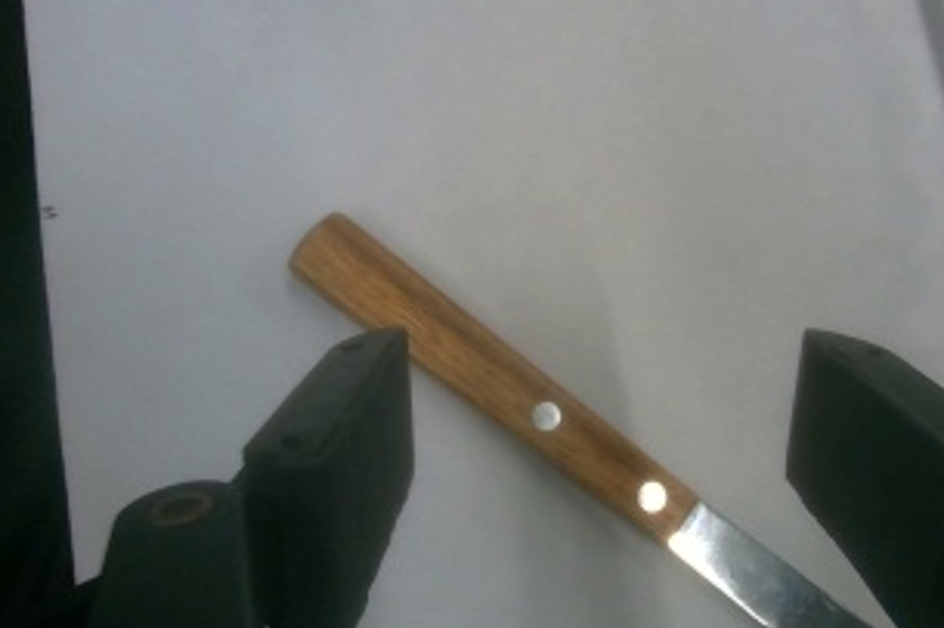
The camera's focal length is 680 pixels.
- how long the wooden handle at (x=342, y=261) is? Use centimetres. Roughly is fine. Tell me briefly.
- 10 cm or so.
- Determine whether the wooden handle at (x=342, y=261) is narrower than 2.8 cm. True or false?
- true
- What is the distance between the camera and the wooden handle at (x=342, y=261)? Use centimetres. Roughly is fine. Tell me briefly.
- Its depth is about 14 cm.
